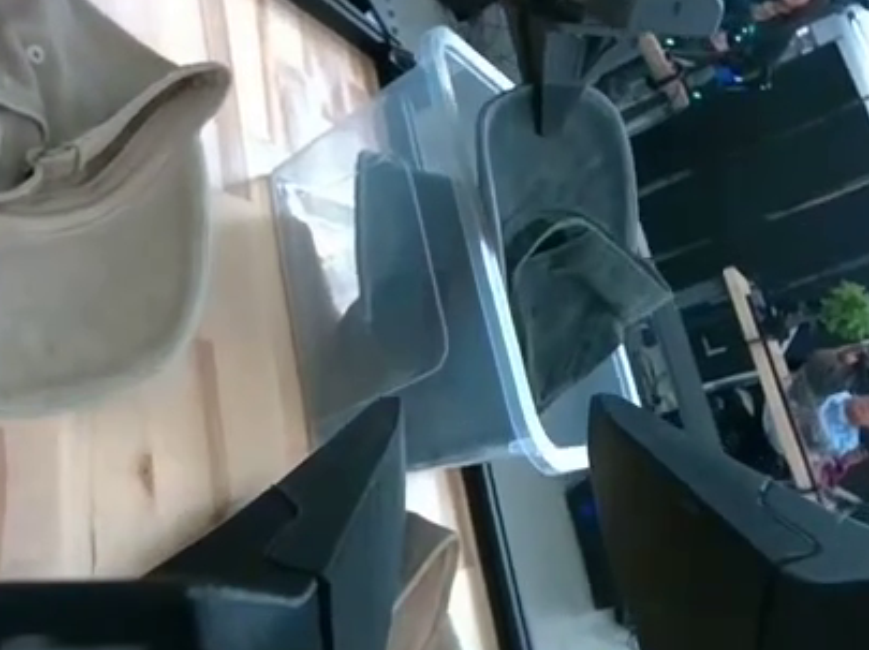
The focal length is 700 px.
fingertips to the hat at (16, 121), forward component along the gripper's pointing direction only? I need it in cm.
21.1
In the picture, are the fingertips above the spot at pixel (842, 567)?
yes
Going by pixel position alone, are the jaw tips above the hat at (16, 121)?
no
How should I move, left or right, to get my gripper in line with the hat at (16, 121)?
left
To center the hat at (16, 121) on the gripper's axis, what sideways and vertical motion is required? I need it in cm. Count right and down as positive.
-19.4, -2.9
